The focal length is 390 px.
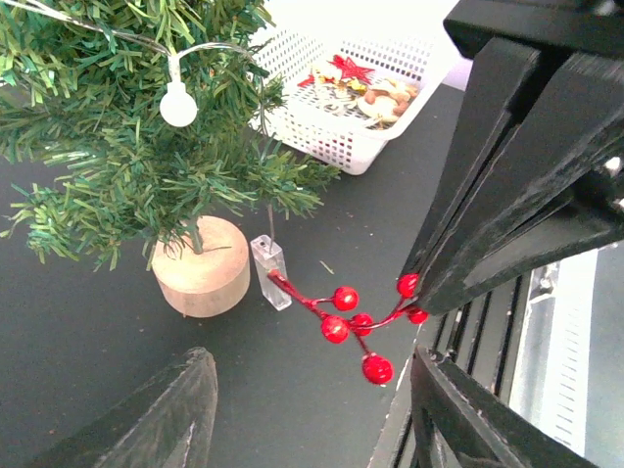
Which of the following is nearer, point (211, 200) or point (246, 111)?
point (211, 200)

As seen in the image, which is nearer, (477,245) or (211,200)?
(477,245)

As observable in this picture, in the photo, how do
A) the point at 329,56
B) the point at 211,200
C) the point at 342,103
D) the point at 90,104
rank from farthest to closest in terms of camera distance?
the point at 329,56 → the point at 342,103 → the point at 90,104 → the point at 211,200

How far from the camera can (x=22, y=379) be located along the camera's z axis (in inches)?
13.37

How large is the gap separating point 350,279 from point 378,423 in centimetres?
15.2

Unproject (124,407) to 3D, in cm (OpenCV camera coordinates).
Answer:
(-3.1, 2.9, 6.4)

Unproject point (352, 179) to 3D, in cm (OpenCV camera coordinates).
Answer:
(5.6, -7.5, 53.7)

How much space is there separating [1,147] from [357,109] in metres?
0.503

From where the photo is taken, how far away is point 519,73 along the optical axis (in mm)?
99

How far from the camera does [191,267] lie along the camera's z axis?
36.8 centimetres

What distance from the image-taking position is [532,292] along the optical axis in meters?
0.449

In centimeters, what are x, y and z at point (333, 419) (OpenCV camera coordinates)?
(2.0, 16.7, 34.4)

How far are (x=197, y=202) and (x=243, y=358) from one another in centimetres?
23.5

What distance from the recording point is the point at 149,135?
0.784 feet

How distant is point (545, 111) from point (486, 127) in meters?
0.016

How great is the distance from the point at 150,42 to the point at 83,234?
3.85 inches

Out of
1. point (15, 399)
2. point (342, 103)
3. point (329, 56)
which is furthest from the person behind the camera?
point (329, 56)

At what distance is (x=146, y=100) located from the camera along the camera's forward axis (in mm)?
217

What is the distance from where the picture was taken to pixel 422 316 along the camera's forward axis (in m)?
0.134

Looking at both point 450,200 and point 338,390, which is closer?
point 450,200

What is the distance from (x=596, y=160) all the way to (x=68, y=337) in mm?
425

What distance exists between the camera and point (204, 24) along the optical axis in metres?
0.172

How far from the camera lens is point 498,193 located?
0.100 m
